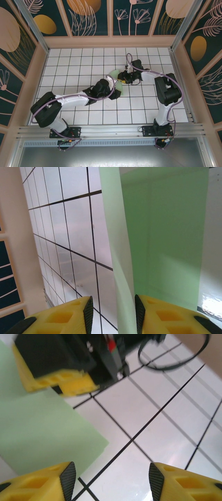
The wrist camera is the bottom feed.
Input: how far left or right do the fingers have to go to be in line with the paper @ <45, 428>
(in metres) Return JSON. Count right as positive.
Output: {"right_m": -0.093}
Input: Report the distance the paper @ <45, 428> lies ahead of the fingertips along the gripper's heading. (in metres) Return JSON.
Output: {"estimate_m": 0.096}
